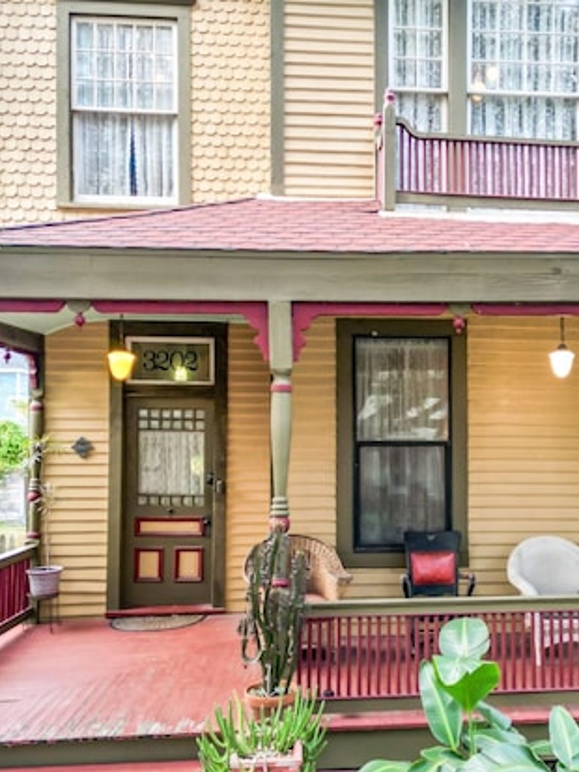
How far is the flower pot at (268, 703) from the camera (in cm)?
436.3
